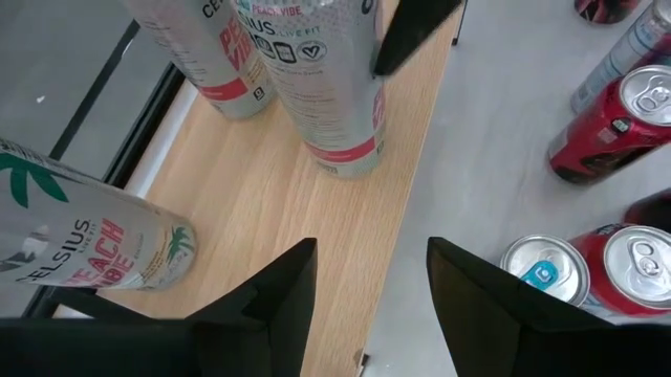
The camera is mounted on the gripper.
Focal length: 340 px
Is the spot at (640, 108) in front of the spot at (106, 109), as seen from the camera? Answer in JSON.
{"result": true}
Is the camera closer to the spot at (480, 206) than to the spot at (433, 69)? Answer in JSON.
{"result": false}
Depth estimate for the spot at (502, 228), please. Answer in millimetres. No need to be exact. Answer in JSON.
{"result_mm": 361}
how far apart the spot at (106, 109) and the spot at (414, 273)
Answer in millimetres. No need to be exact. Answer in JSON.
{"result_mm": 1747}
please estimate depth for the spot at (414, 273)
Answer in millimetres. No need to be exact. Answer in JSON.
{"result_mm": 358}
